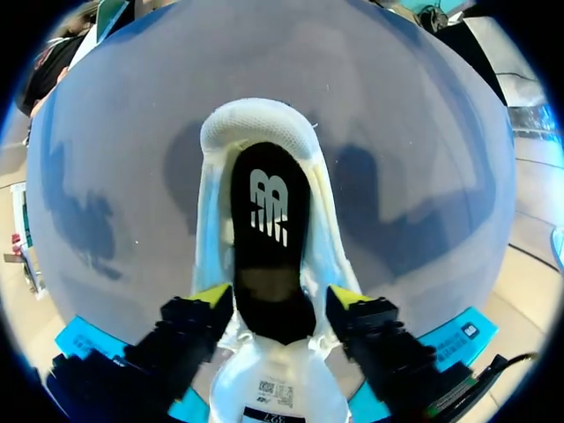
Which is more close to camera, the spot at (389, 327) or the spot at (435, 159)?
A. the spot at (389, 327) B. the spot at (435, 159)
A

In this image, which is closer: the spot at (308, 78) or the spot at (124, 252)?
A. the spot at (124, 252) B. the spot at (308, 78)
B

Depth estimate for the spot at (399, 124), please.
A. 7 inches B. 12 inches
A

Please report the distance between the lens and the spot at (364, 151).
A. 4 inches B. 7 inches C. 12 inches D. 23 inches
B

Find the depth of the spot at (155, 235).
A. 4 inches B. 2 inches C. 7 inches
C

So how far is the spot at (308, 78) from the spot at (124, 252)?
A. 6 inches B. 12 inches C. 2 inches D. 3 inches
B

